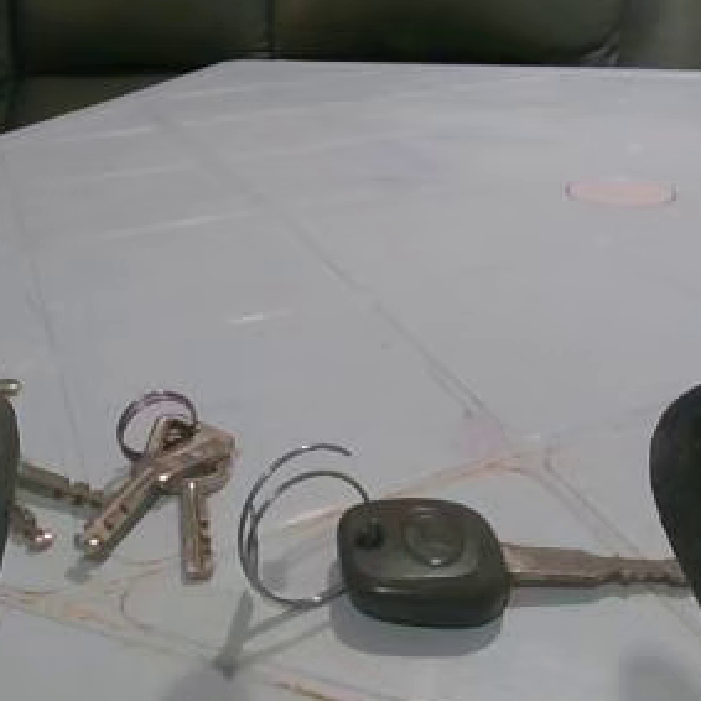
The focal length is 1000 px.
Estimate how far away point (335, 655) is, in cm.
18.5
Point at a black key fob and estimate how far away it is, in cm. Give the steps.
Pixel: (419, 558)
Opposite edges: (340, 562), (504, 562)
Span in the image = 504 - 340 = 164 px
Physical span ~ 3.2 cm
Distance = focal length * physical span / span in the image = 1000 * 3.2 / 164 = 19.5 cm
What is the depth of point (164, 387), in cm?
28.3
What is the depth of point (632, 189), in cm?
46.1
